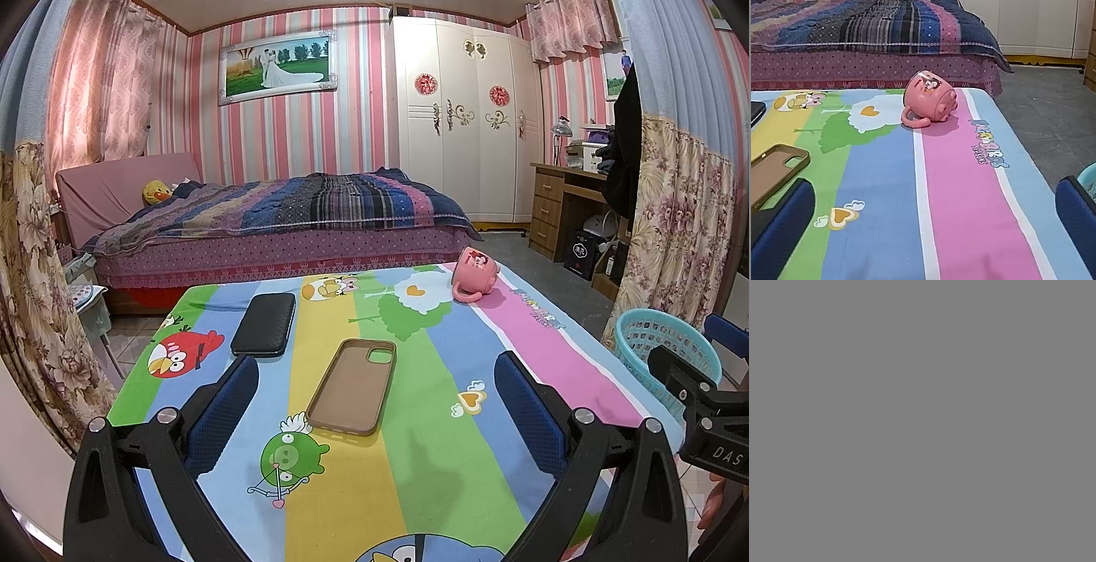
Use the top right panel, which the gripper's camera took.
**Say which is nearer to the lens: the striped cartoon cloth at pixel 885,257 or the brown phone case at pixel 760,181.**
The striped cartoon cloth sits closer.

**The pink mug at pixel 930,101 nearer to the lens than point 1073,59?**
Yes

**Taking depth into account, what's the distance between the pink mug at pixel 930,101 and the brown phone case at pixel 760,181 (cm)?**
About 28.9 cm, straight-line.

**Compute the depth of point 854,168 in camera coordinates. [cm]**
Roughly 39.4 cm.

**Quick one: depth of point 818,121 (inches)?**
Roughly 19.7 in from the viewpoint.

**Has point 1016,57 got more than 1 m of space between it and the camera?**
Yes

